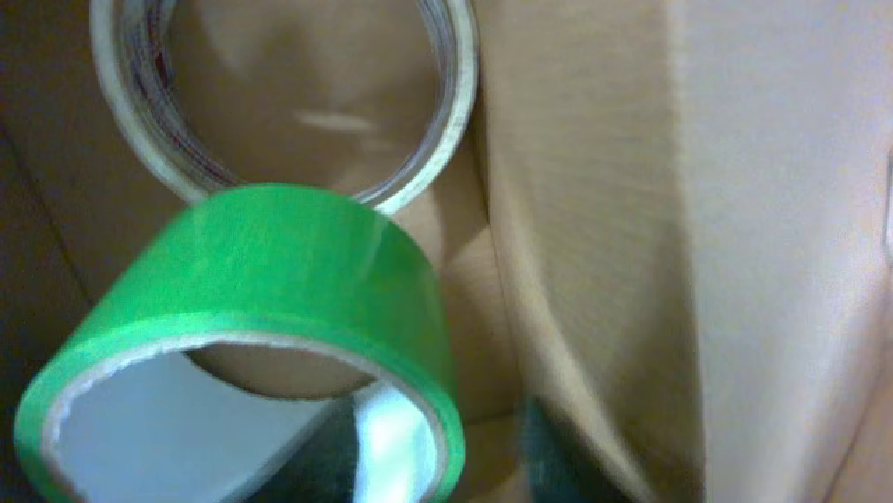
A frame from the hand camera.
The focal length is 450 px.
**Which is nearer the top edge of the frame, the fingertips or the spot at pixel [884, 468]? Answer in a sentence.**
The fingertips are nearer the top of the frame than the spot at pixel [884, 468].

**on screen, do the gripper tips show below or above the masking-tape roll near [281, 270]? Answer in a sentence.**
In the image, the gripper tips are below the masking-tape roll near [281, 270].

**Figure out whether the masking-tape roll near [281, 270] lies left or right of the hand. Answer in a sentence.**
For alignment with the masking-tape roll near [281, 270], the direction of travel is left.

